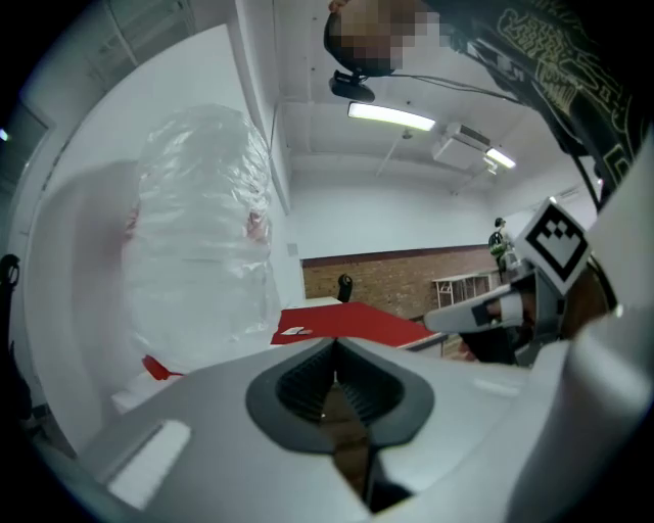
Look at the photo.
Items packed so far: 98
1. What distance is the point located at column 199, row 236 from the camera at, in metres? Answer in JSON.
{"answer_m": 0.134}
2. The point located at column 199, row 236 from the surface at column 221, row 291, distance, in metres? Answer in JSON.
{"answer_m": 0.063}
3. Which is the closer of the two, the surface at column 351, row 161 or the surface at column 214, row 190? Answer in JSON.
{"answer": "surface at column 214, row 190"}
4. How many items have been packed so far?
98 items
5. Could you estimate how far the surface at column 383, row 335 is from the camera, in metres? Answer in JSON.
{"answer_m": 0.532}
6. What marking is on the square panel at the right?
It has a blocky black-and-white pattern inside a black diamond-shaped border.
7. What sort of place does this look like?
It looks like an indoor room with white walls, a stretch of brick and a red tabletop.
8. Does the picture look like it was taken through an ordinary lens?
No, it has fisheye distortion and dark corners.
